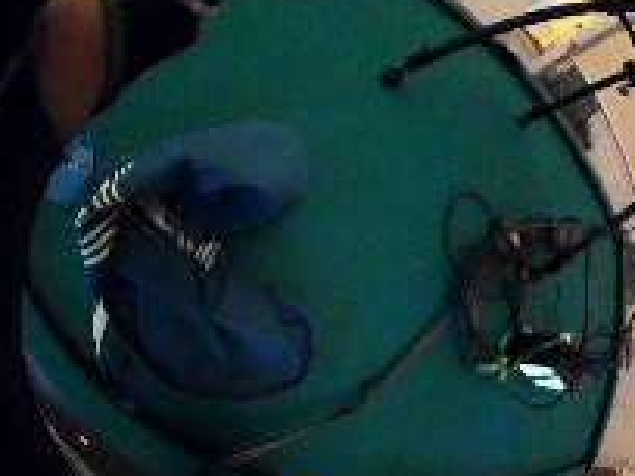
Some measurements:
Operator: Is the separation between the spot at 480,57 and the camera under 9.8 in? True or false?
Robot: False.
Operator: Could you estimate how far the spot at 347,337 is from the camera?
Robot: 10.6 in.
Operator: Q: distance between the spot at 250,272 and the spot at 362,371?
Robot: 6.6 in.
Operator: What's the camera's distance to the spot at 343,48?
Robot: 14.6 in.
